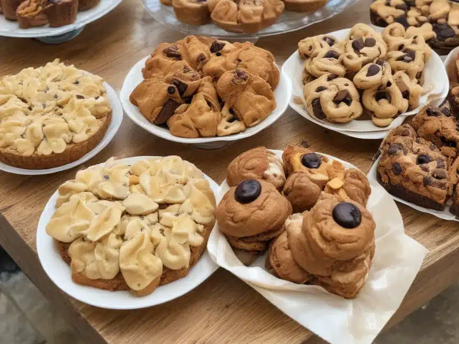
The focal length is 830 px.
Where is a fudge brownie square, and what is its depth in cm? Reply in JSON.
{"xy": [413, 169], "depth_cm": 87.2}
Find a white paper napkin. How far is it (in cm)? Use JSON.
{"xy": [336, 309], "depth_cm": 77.0}
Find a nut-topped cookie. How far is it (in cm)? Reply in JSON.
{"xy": [133, 223], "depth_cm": 79.9}
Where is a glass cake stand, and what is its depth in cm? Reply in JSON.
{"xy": [285, 20], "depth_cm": 110.0}
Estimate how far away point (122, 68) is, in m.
1.097
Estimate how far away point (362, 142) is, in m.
0.981
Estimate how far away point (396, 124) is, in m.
0.946
